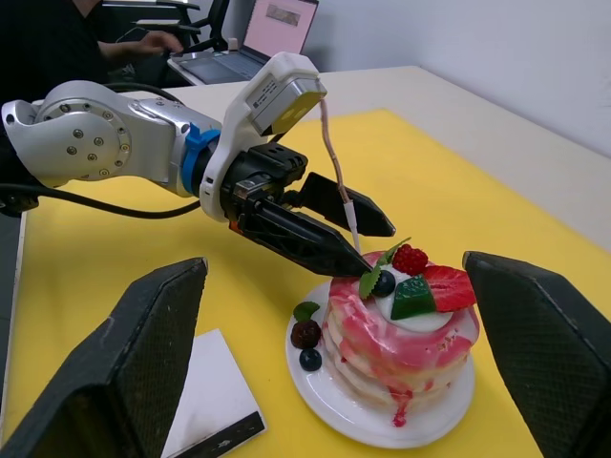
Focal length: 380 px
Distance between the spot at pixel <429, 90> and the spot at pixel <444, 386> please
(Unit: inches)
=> ~26.8 inches
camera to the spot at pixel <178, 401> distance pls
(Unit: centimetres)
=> ~8.0 centimetres
